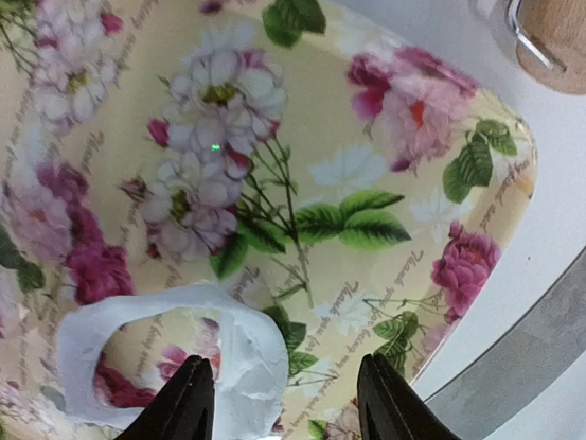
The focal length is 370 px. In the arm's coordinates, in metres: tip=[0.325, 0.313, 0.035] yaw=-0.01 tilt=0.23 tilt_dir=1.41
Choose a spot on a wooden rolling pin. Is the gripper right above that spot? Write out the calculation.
Wooden rolling pin: pixel (568, 11)
Spot straight below the gripper: (292, 304)
Error right in the picture ≈ 0.086 m
Error up in the picture ≈ 0.104 m
Picture right, in the arm's axes = (cos(yaw), sin(yaw)) = (cos(-0.01), sin(-0.01)) = (1.000, -0.010)
Picture up, in the arm's axes = (-sin(yaw), cos(yaw)) = (0.010, 1.000)
Move = error right × picture right + error up × picture up = 0.086 × (1.000, -0.010) + 0.104 × (0.010, 1.000) = (0.087, 0.103) m
Target = tip + move = (0.325, 0.313) + (0.087, 0.103) = (0.412, 0.416) m
Distance to move = √(0.087² + 0.103²) = 0.135 m
Lined up (within 0.02 m)? 0.135 ≥ 0.02, so no
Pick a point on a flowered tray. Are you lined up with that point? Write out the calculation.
Flowered tray: pixel (180, 119)
Spot straight below the gripper: (292, 304)
Error right in the picture ≈ -0.035 m
Error up in the picture ≈ 0.066 m
Picture right, in the arm's axes = (cos(yaw), sin(yaw)) = (cos(-0.01), sin(-0.01)) = (1.000, -0.010)
Picture up, in the arm's axes = (-sin(yaw), cos(yaw)) = (0.010, 1.000)
Move = error right × picture right + error up × picture up = -0.035 × (1.000, -0.010) + 0.066 × (0.010, 1.000) = (-0.034, 0.066) m
Target = tip + move = (0.325, 0.313) + (-0.034, 0.066) = (0.291, 0.379) m
Distance to move = √((-0.034)² + 0.066²) = 0.074 m
Lined up (within 0.02 m)? 0.074 ≥ 0.02, so no
